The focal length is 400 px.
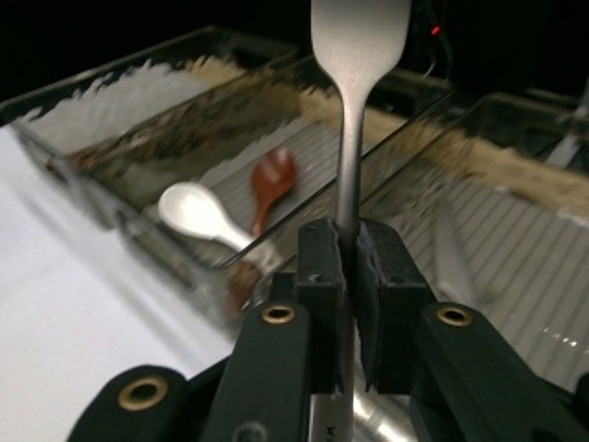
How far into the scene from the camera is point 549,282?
0.27m

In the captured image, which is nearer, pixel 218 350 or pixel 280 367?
pixel 280 367

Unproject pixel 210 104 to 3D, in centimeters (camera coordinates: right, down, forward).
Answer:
(-7.5, -10.6, 36.2)

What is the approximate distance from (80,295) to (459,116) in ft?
1.03

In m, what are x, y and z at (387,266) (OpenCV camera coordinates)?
(0.018, 0.009, 0.079)

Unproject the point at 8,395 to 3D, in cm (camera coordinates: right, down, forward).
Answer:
(-17.3, 10.5, 24.4)

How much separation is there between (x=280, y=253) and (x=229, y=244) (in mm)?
89

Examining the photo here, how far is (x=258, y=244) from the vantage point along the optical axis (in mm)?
213

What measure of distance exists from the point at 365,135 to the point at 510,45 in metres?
1.18

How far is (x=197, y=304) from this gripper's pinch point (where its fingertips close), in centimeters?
17.0

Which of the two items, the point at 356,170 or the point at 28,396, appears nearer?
the point at 356,170

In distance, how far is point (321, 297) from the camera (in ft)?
0.24

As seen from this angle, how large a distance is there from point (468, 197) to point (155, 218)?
0.27 meters

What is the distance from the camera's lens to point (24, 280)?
1.029 ft

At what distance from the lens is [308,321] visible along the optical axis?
0.07 m

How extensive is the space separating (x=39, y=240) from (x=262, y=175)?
200 millimetres

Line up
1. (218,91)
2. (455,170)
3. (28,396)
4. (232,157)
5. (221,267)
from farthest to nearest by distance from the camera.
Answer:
(232,157), (218,91), (455,170), (28,396), (221,267)

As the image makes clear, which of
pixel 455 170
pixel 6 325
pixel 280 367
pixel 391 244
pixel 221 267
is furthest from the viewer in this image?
pixel 455 170

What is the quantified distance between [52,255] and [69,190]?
0.06 metres

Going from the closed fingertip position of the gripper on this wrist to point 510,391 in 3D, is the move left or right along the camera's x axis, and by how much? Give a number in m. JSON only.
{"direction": "right", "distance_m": 0.017}

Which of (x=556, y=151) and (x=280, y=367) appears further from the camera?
(x=556, y=151)

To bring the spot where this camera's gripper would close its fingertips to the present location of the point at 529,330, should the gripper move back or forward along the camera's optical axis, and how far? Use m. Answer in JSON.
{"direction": "forward", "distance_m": 0.130}

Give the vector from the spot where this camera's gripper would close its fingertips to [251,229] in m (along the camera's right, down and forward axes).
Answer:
(-0.047, 0.000, 0.218)

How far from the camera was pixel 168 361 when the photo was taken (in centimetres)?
25.0

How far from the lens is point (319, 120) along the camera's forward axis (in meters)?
0.45

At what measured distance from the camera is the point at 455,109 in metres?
0.32

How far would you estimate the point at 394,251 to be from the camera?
8.5 cm
